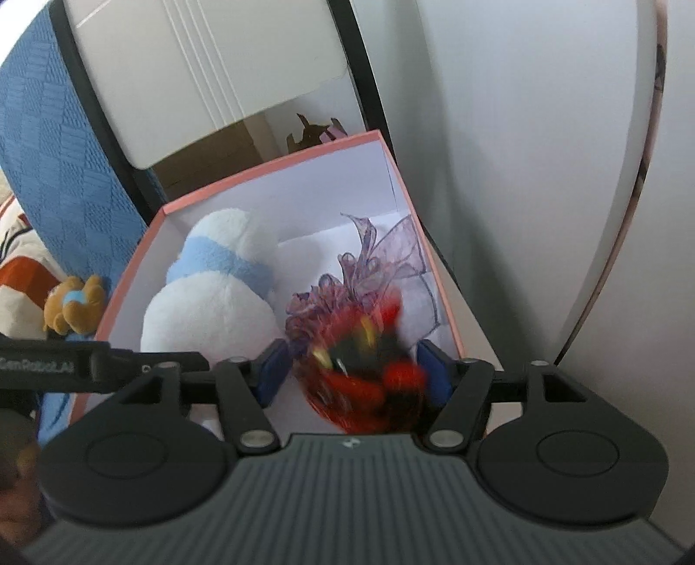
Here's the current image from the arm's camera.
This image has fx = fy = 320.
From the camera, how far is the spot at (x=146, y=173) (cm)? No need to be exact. 33
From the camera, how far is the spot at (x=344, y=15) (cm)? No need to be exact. 25
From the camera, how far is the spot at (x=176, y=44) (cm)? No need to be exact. 24
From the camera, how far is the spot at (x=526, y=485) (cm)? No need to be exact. 4
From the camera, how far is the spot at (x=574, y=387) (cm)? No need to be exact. 7
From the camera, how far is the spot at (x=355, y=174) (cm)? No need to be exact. 35
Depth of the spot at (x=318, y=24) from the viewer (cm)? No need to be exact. 25
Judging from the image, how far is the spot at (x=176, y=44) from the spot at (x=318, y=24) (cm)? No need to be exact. 15
